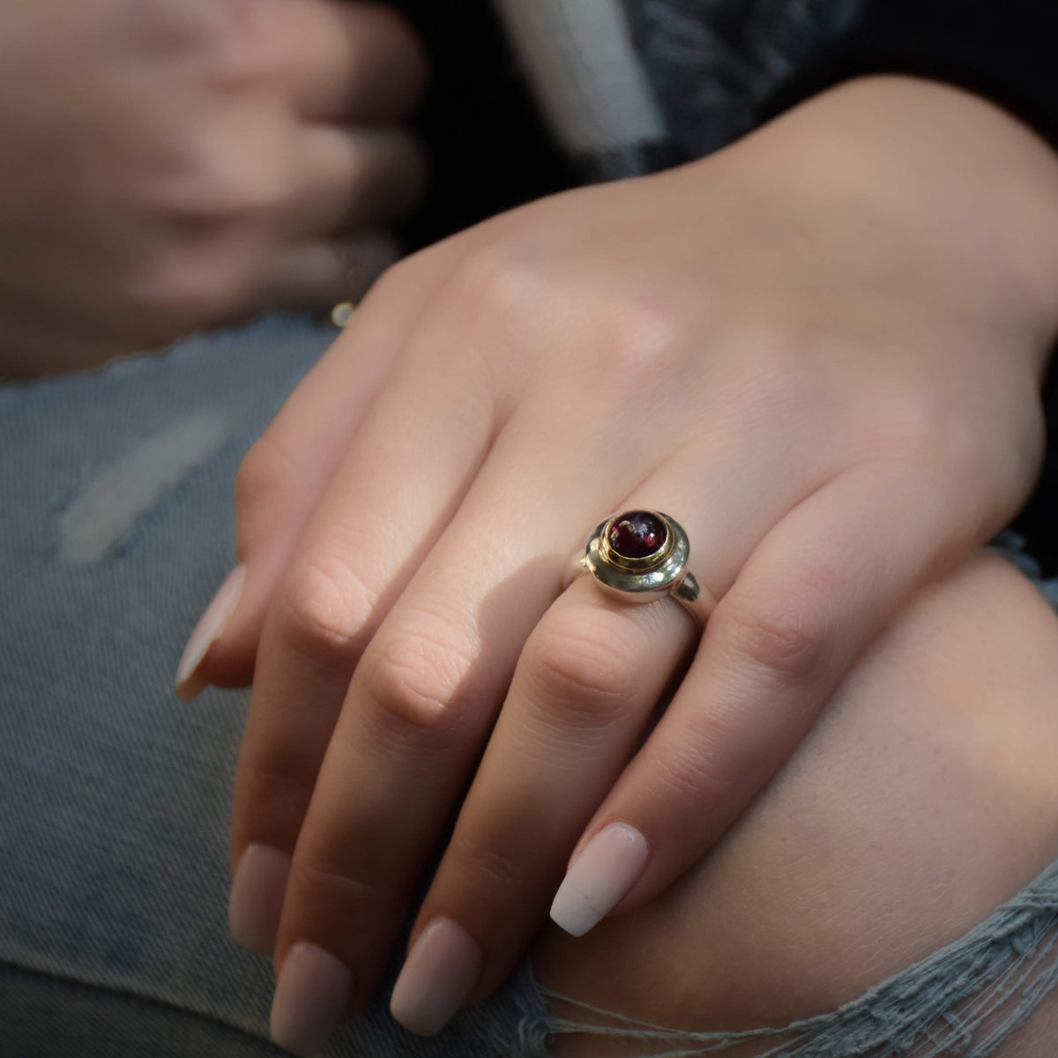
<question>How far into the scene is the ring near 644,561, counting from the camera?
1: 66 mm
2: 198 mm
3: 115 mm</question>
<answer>2: 198 mm</answer>
